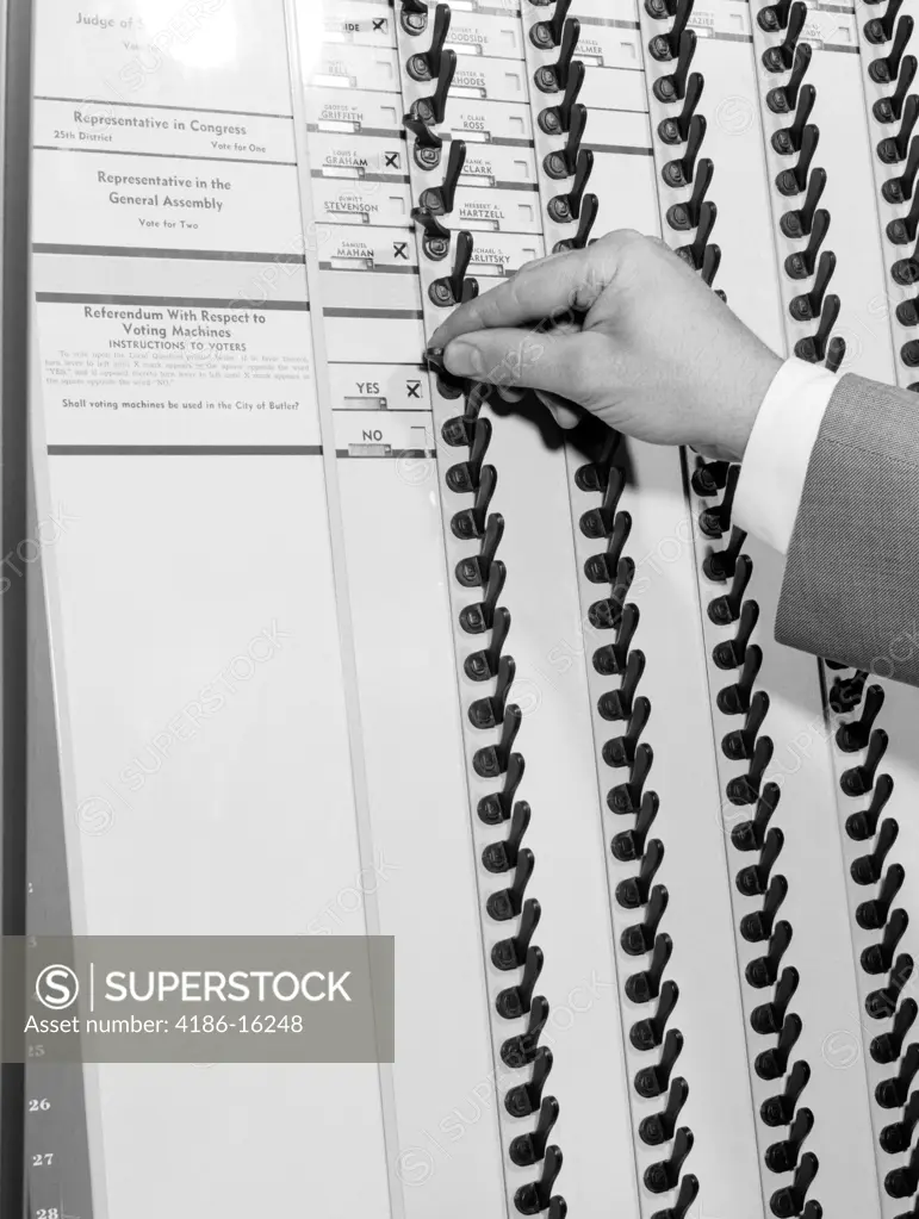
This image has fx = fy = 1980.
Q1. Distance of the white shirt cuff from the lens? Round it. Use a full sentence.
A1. The distance from the camera to the white shirt cuff is 78 cm.

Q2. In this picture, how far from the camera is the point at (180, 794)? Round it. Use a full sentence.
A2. The z-distance from the camera to the point at (180, 794) is 76 cm.

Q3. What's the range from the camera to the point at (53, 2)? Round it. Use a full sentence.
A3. Relative to the camera, the point at (53, 2) sits at a depth of 78 cm.

